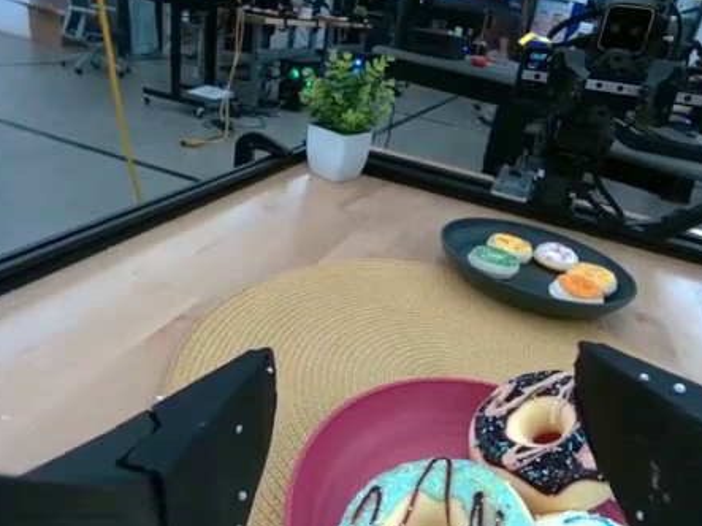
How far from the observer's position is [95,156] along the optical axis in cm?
298.4

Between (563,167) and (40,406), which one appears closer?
(40,406)

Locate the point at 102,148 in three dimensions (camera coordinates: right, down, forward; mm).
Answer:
(-1445, -668, 3043)

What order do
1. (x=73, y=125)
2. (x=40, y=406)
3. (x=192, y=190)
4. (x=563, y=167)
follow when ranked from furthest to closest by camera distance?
(x=73, y=125) > (x=563, y=167) > (x=192, y=190) > (x=40, y=406)

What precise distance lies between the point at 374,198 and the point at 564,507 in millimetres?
494

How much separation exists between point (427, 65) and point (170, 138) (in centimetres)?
264.0

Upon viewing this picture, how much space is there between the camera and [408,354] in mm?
378

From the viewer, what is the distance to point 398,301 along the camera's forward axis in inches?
17.49

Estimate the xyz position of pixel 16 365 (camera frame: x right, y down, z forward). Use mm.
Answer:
(-201, 62, 314)

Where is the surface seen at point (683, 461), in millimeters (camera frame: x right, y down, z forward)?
(47, 28, 69)

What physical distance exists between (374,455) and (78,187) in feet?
8.768

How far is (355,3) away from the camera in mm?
3972

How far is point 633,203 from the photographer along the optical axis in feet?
2.899

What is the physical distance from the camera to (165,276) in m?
0.430

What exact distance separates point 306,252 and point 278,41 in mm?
3920

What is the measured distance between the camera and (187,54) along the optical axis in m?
4.301

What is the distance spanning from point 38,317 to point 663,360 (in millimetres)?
485

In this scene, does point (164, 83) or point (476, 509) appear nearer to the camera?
point (476, 509)

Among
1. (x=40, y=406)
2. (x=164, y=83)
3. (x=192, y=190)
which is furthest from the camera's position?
(x=164, y=83)

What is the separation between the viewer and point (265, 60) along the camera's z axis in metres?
3.961

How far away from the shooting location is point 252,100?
157.74 inches

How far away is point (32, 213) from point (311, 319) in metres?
2.279

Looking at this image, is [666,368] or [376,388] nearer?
[376,388]
